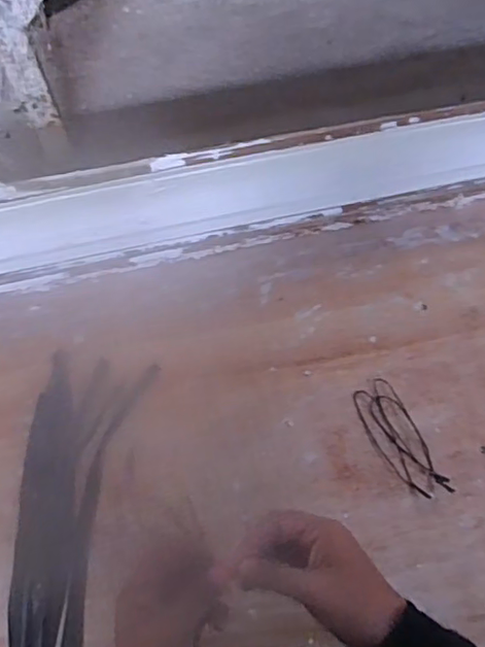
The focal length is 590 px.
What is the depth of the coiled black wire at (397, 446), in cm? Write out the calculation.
Endpoints: (365, 387), (432, 498)
Real size ≈ 13.2 cm
Size in the image = √((432 - 365)² + (498 - 387)²) = 130 px
Distance from the camera = focal length · real size / size in the image = 590 · 13.2 / 130 = 59.9 cm
